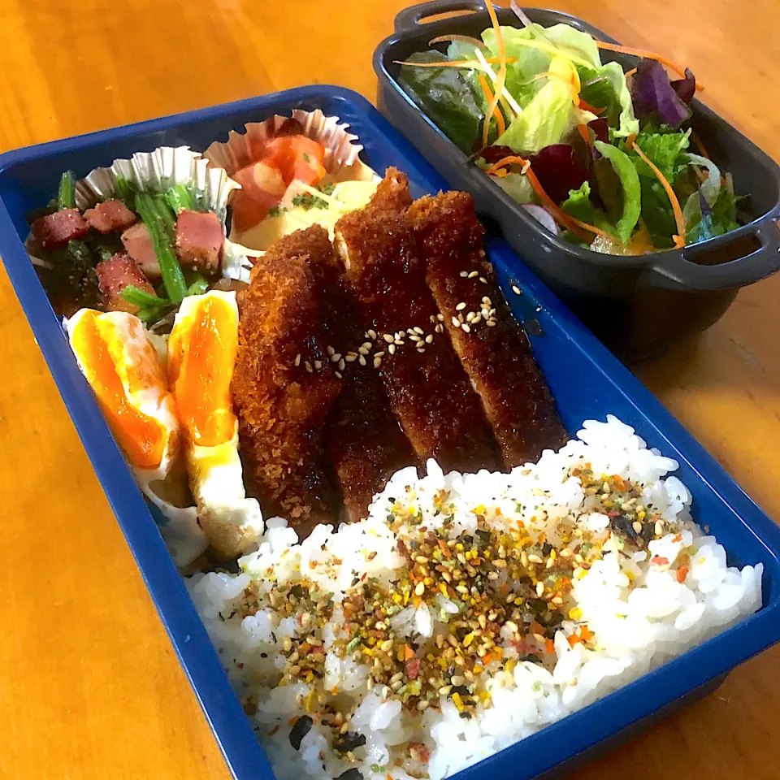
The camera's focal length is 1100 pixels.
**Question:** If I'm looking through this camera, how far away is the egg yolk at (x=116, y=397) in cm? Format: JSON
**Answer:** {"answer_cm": 29.6}

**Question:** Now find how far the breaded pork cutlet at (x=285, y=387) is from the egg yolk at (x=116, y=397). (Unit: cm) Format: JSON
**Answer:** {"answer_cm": 4.5}

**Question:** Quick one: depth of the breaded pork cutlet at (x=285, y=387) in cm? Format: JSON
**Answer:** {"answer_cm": 30.2}

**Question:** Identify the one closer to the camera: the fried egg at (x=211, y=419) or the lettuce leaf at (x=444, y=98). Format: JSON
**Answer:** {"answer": "fried egg"}

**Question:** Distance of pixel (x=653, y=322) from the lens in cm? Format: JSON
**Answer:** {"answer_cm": 31.9}

